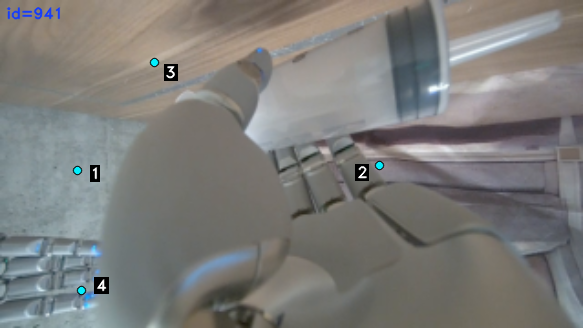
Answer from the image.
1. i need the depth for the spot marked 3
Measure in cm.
30.6 centimeters
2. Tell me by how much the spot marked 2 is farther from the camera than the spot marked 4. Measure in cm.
19.5 centimeters
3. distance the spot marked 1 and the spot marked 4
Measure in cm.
59.9 centimeters
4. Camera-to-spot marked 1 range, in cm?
65.2 centimeters
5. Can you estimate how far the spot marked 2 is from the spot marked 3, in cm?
44.4 centimeters
